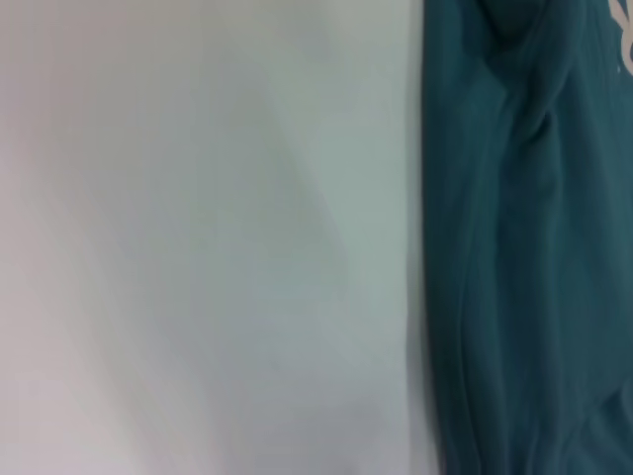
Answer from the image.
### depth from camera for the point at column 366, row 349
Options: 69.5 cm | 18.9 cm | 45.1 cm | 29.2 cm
18.9 cm

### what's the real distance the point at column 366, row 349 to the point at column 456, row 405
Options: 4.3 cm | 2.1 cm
4.3 cm

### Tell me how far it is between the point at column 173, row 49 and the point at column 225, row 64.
1.6 cm

